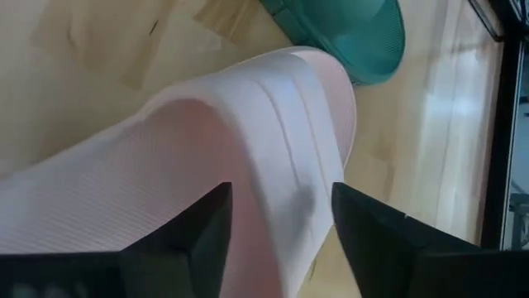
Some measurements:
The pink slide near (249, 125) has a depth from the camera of 9 centimetres.
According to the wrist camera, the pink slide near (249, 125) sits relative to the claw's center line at 3 centimetres up.
